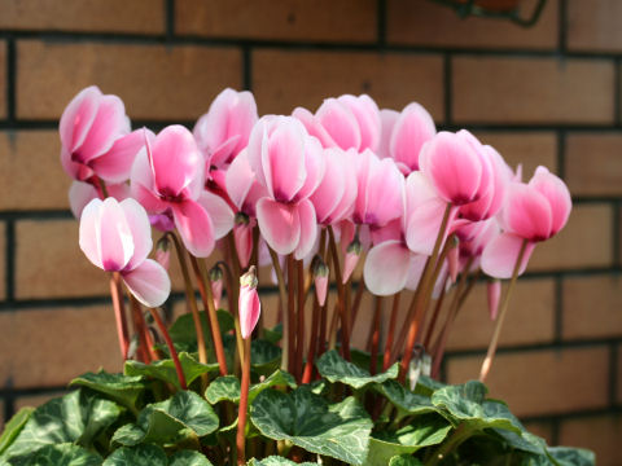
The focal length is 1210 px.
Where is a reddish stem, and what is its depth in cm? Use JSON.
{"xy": [119, 313], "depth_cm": 74.0}
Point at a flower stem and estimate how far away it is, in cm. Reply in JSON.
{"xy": [423, 295], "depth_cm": 70.1}
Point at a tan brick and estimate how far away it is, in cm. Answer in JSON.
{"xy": [123, 77], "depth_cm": 101.8}
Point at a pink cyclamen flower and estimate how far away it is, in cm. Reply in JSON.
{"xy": [287, 183], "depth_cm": 64.2}
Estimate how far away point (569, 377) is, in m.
1.206
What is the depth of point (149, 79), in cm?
102.6
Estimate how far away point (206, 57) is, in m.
1.040
